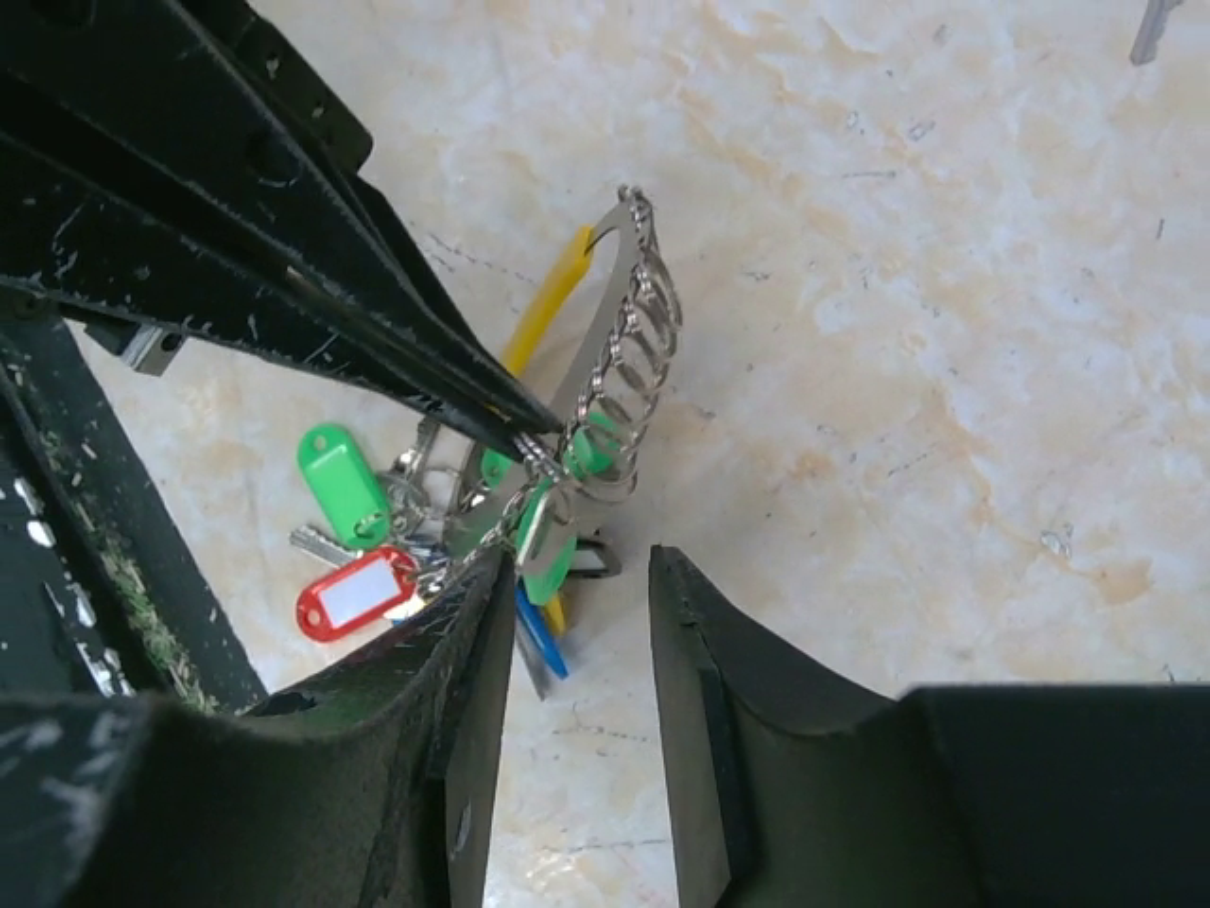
Input: What's the grasp width for the red tag seen at (354, 589)?
Options: 1.1cm | 2.2cm
Output: 2.2cm
Input: Looking at this picture, how long is the green tag seen at (343, 464)?
Options: 1.0cm | 0.5cm | 2.3cm | 4.9cm
Output: 4.9cm
Input: More than 1cm wide: is that true of the green tag seen at (343, 464)?
Options: No | Yes
Output: Yes
Input: Give me a length estimate for the red tag seen at (354, 589).
Options: 7.7cm | 3.1cm | 4.9cm
Output: 4.9cm
